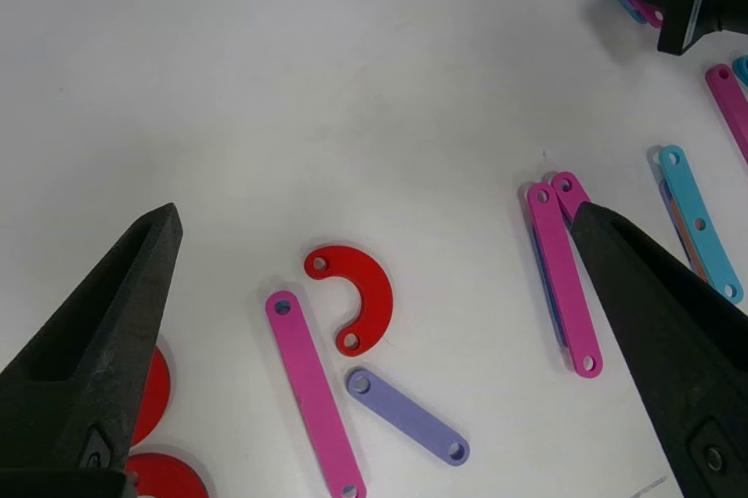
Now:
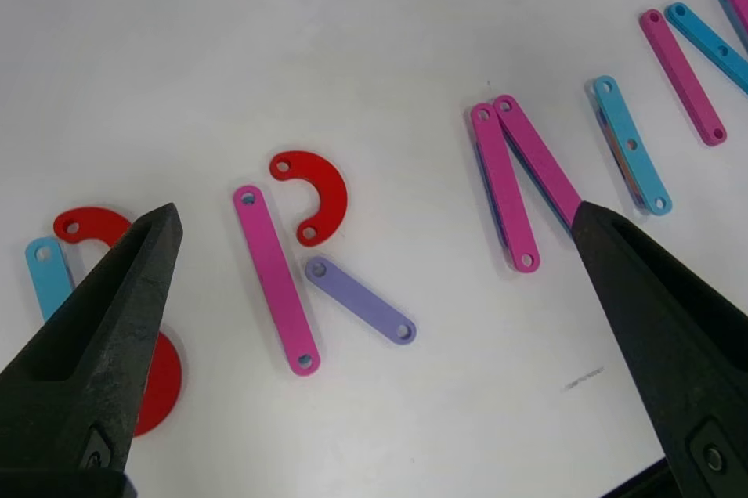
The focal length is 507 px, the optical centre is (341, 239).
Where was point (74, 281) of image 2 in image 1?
hidden
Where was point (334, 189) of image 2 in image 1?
[378, 287]
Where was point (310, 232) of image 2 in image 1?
[351, 340]
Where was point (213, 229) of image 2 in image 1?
[242, 341]
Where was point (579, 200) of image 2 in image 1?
hidden
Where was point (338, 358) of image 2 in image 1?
[385, 485]
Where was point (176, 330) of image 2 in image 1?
[201, 459]
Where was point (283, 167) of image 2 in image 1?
[320, 263]
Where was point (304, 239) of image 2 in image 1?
[344, 347]
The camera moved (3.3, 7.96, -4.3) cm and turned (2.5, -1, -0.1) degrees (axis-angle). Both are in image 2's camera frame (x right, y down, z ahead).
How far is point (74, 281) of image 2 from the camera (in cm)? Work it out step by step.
In image 1: hidden, so can't triangulate
Depth by eye ≈ 31.8 cm
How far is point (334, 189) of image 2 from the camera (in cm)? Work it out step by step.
In image 1: (378, 287)
Lens distortion: small
Without the rotation = (378, 287) rotated by (-2.5, 1, 0.1) degrees = (387, 310)
Parallax in y = 310 - 189 = 121 px
Pixels from centre = 310 - 239 = 71 px
Depth = (focal length · move down - pixels from centre · move ahead) / parallax = (507 · 7.96 - 71 · (-4.3)) / 121 = (4035.72 - (-305.3)) / 121 = 4341.02 / 121 = 35.9 cm
